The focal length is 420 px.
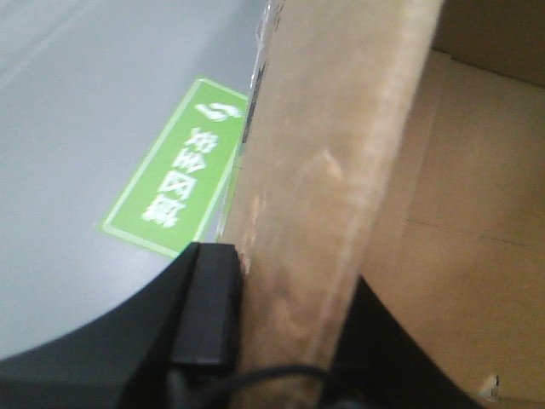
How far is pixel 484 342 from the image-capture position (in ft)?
1.089

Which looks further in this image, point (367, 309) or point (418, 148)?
point (418, 148)

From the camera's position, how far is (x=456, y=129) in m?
0.341

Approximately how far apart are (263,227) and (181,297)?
0.024m

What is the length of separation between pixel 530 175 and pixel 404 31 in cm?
34.7

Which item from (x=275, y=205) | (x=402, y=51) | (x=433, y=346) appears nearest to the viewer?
(x=402, y=51)

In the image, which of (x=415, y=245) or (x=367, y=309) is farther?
(x=415, y=245)

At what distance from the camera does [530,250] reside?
348 millimetres

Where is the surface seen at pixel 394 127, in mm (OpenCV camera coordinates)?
(20, -9, 64)

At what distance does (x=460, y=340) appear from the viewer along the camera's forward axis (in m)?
0.330

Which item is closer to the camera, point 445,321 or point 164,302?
point 164,302

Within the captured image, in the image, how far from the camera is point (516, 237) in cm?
34.6

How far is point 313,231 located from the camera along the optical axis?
0.071 m

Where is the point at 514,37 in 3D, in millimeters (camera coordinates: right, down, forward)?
(174, -103, 293)

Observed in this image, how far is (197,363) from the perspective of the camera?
0.074 meters

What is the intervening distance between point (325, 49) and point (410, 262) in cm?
27.7

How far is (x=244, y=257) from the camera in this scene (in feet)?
0.355

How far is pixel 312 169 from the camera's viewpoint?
7.9cm

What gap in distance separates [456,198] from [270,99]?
0.247m

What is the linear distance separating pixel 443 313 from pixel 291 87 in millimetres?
285

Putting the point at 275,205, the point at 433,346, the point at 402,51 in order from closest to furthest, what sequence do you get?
the point at 402,51
the point at 275,205
the point at 433,346

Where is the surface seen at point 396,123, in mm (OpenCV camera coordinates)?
(20, -9, 64)

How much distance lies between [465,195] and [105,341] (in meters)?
0.330
